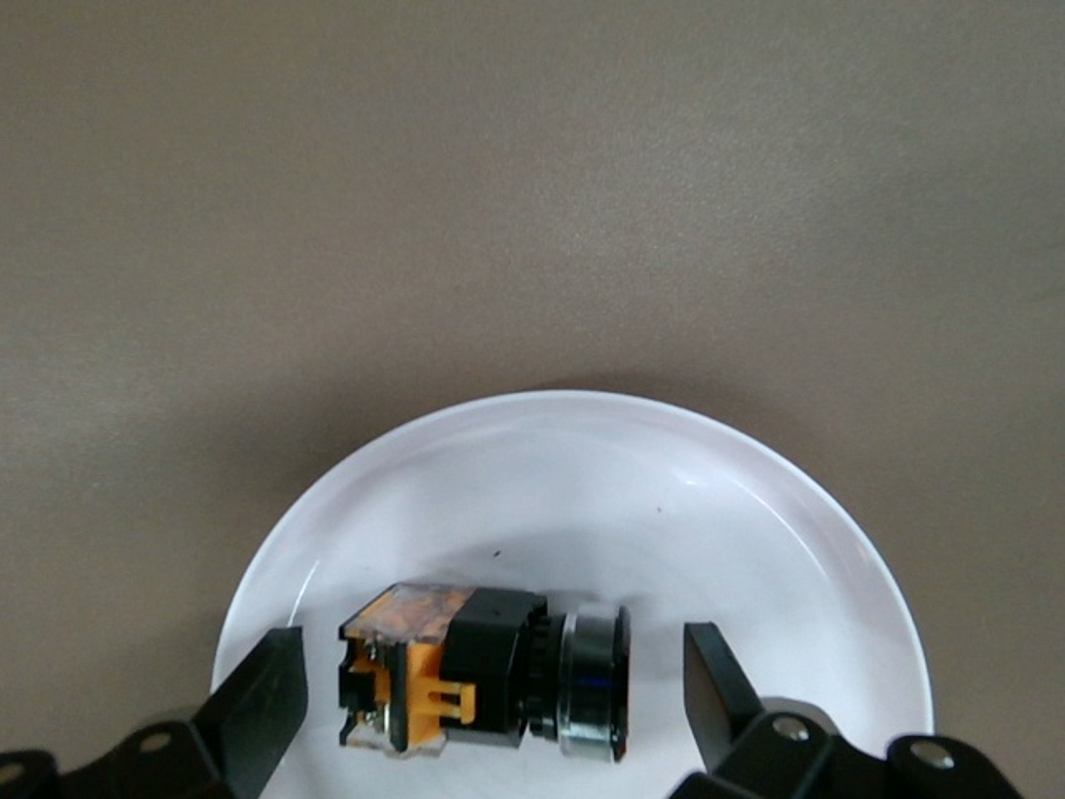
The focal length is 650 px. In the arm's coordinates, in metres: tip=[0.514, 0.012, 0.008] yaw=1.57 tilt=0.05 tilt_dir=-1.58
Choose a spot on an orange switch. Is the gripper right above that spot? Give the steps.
Orange switch: at (485, 673)
Spot straight below the gripper: (493, 636)
Offset right in the picture ≈ 0.000 m
Offset up in the picture ≈ 0.000 m
Picture right, in the arm's axes = (cos(yaw), sin(yaw)) = (cos(1.57), sin(1.57)) = (0.001, 1.000)
Picture up, in the arm's axes = (-sin(yaw), cos(yaw)) = (-1.000, 0.001)
Move = offset right × picture right + offset up × picture up = 0.000 × (0.001, 1.000) + 0.000 × (-1.000, 0.001) = (0.000, 0.000) m
Target = tip + move = (0.514, 0.012) + (0.000, 0.000) = (0.514, 0.012) m
Length of the move = √(0.000² + 0.000²) = 0.000 m
Lined up (within 0.02 m)? 0.000 < 0.02, so yes
